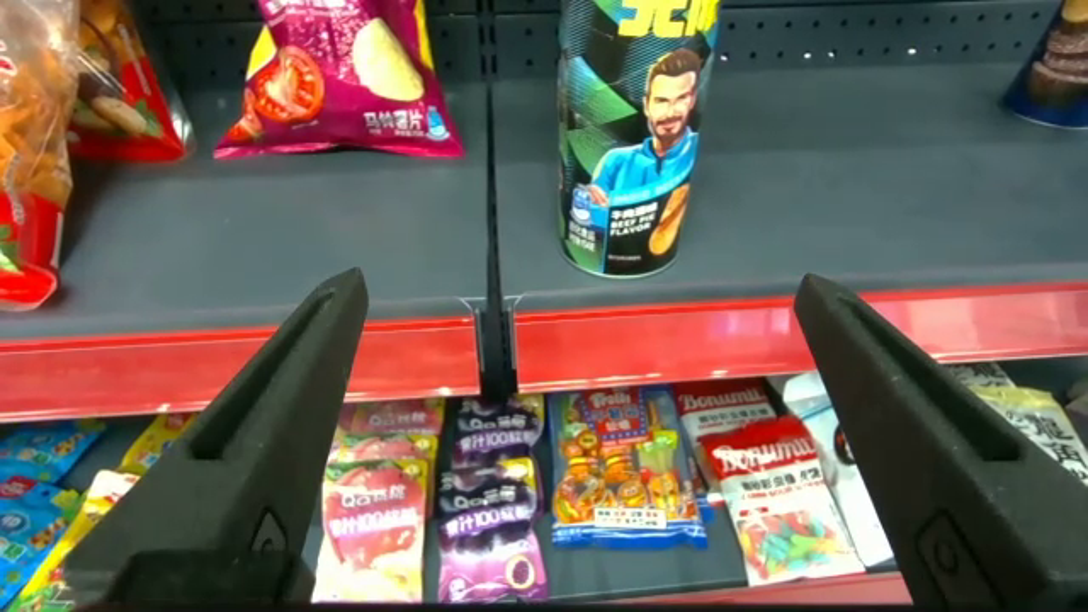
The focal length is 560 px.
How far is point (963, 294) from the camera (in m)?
0.276
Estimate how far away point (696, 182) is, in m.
0.351
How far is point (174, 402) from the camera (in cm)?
26.8
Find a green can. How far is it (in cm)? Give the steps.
Location: (638, 138)
Edge pixels: (560, 139), (699, 139)
Size in the image = 699 - 560 = 139 px
Actual size ~ 6.1 cm
Distance from the camera = focal length * actual size / size in the image = 560 * 6.1 / 139 = 24.6 cm
